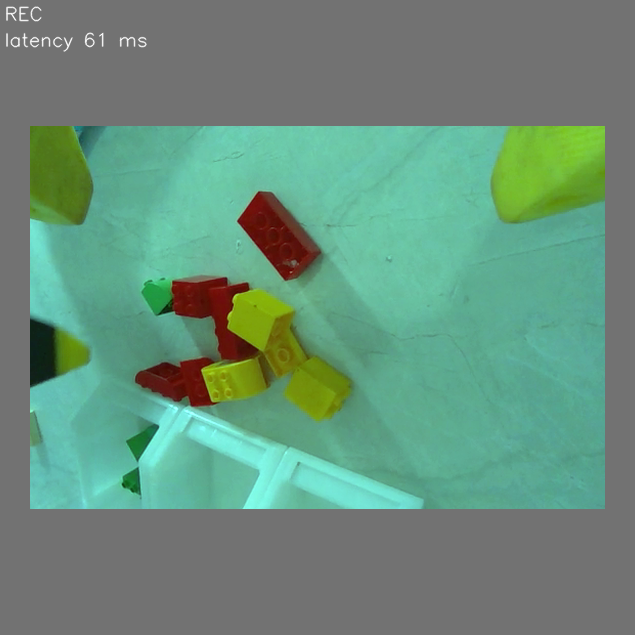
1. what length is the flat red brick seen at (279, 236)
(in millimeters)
Maybe 68mm.
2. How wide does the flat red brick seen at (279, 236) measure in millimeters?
Maybe 36mm.
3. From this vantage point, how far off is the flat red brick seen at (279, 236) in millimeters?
I'd estimate 307mm.
